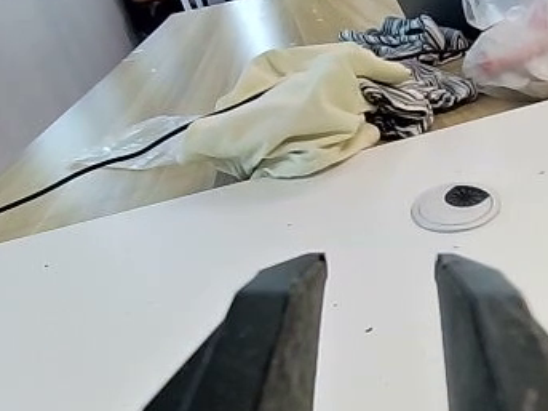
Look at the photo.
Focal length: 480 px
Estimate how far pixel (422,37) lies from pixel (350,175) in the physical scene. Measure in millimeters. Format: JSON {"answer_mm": 329}
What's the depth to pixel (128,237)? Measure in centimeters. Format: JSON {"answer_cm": 39.8}
